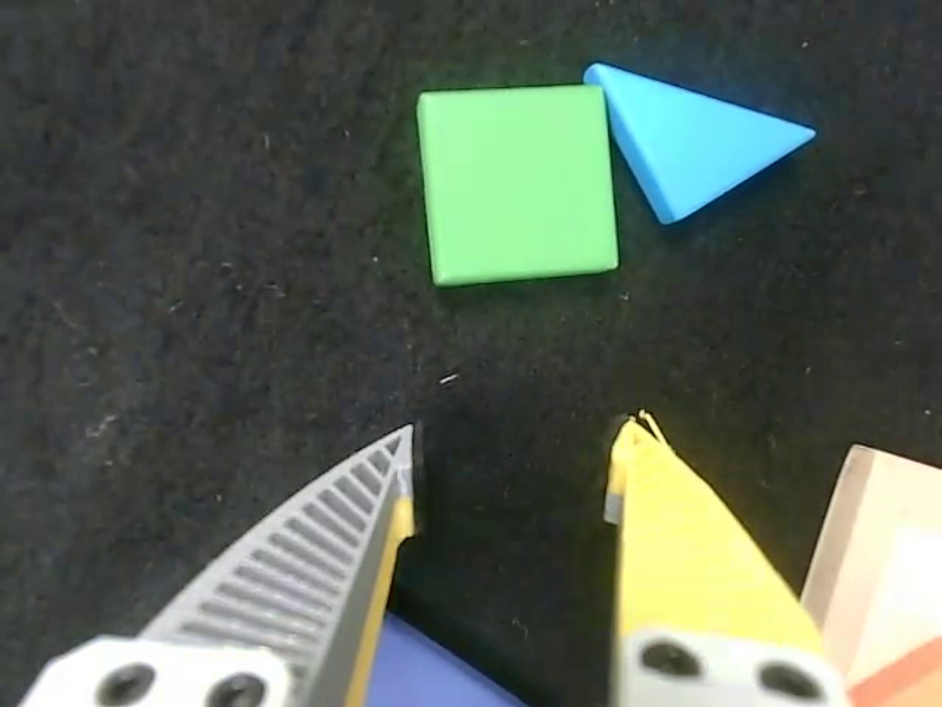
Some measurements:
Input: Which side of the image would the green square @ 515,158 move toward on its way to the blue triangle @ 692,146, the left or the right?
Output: right
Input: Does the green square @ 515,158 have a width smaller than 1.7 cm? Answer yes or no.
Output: No
